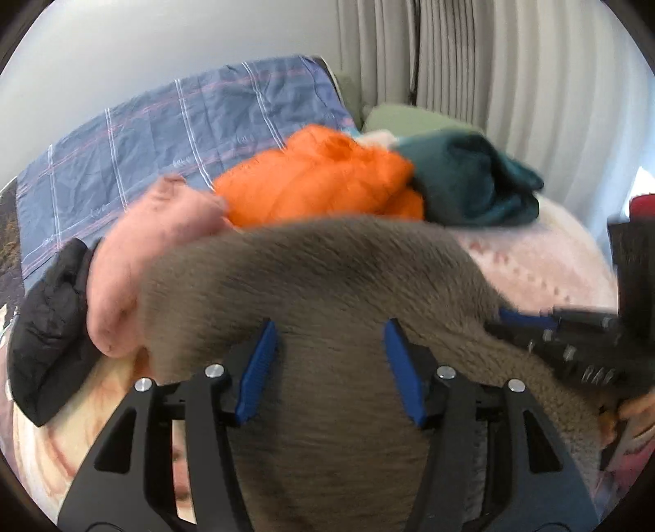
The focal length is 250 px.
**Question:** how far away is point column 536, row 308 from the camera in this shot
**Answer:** 20.9cm.

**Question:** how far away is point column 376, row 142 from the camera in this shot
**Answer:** 65.7cm.

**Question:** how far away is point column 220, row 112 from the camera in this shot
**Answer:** 76.8cm.

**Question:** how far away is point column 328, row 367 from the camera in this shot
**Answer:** 11.4cm.

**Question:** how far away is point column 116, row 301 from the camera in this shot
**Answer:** 18.0cm.

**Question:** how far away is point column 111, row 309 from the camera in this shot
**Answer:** 17.6cm.

